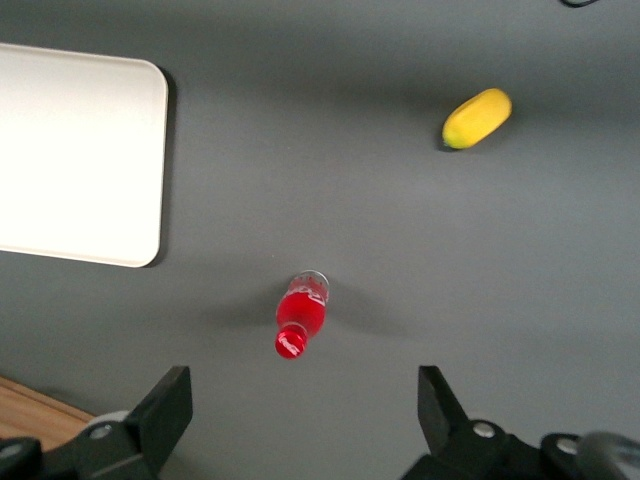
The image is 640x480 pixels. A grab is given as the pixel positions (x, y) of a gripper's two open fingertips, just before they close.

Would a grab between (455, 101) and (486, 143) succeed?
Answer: Yes

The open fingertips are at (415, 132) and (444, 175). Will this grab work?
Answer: No

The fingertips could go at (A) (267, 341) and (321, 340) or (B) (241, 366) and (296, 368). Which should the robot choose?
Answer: A

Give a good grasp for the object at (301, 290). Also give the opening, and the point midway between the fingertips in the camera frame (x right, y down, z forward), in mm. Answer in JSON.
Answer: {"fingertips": [[266, 316], [325, 334]], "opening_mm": 58, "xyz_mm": [-27, 81, 366]}

